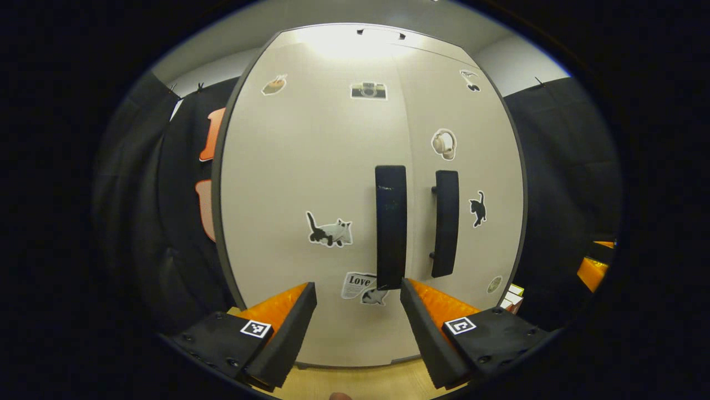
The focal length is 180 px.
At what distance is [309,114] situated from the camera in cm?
20.0

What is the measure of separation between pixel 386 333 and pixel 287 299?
0.734 ft

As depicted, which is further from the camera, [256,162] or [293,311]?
[256,162]

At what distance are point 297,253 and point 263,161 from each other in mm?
138

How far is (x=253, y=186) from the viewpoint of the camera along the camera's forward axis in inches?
7.76

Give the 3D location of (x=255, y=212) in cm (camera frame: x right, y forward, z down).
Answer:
(-12.6, 19.8, 1.4)

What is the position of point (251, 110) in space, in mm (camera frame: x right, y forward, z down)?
(-153, 194, -154)

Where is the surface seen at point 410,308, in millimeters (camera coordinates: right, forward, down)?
(40, 103, 87)

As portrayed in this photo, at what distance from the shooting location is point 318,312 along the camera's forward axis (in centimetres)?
20.6

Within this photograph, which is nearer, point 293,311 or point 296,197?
point 293,311

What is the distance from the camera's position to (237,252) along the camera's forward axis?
0.197 metres

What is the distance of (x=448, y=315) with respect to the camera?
0.075 meters

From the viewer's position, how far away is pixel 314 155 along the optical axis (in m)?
0.201

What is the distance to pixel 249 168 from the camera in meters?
0.196

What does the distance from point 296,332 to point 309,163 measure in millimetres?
190

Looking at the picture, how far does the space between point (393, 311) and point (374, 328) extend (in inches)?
1.95

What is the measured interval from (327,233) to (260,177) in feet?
0.378

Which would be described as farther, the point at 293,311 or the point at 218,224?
the point at 218,224

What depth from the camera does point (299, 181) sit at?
0.200 metres

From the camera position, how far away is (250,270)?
199 mm

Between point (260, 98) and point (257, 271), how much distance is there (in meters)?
0.284
